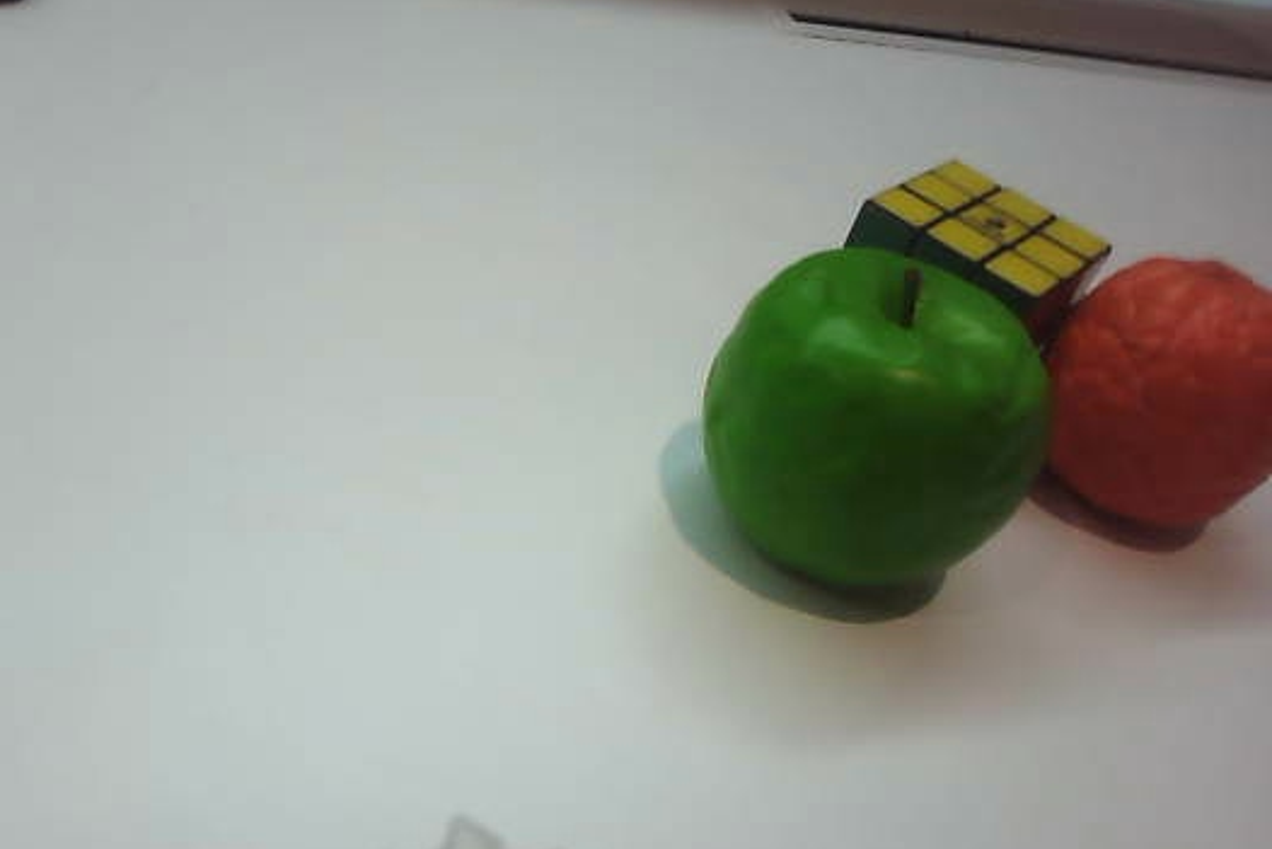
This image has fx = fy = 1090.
[request] Which direction, left or right in the image, do you nudge the fruit at (1161, 356) to move it nearer the apple at (876, 405)?
[reply] left
[request] If this photo were rotated a quarter turn anticlockwise, which part would the fruit at (1161, 356) end up in, bottom or top?
[reply] top
[request] If the camera pans left, will the apple at (876, 405) drift toward the middle of the frame?
[reply] no
